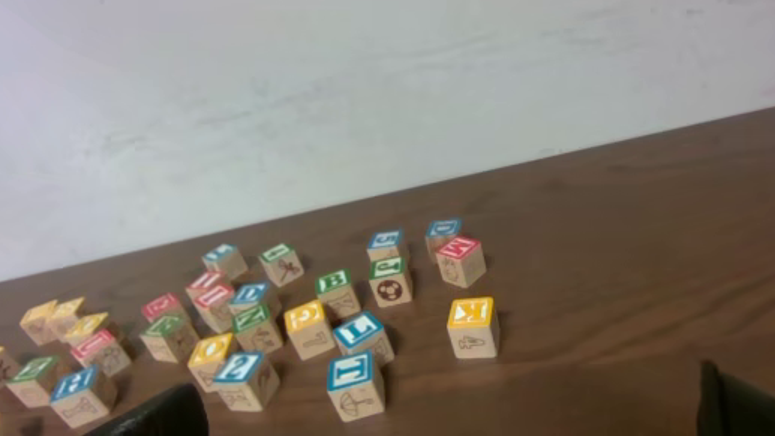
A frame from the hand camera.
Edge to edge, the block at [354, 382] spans 3 centimeters.
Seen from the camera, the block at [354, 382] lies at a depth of 31 centimeters.
